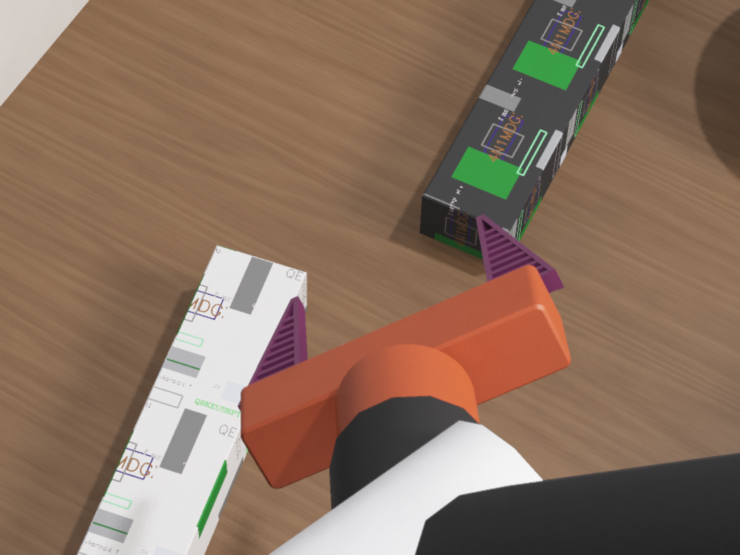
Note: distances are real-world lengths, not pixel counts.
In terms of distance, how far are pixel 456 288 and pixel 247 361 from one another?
0.124 metres

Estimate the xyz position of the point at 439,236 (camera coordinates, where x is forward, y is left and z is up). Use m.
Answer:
(1.146, -0.035, 0.020)

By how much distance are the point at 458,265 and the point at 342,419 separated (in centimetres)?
34.6

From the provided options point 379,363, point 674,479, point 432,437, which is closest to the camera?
point 674,479

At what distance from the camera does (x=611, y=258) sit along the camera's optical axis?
1.147 metres

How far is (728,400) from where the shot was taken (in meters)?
1.107

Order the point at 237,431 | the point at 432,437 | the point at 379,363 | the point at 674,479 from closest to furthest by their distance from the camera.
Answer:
the point at 674,479 < the point at 432,437 < the point at 379,363 < the point at 237,431

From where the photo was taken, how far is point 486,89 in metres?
1.156

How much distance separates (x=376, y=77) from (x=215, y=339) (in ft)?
0.651

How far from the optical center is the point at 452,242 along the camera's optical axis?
1145 millimetres

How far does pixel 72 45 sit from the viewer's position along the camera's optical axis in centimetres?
121.0

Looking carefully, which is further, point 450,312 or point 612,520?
point 450,312

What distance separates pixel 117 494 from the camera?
3.397 feet

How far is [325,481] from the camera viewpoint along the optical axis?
1082 millimetres

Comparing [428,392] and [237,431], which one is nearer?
[428,392]

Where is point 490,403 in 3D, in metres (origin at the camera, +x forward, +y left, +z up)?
(1.104, -0.058, -0.061)

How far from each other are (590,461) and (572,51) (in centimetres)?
21.7

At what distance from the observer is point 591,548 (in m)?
0.651

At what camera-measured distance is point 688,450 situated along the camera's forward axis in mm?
1093

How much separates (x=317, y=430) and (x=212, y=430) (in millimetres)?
219

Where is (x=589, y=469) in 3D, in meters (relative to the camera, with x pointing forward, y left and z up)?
(1.087, -0.104, -0.091)
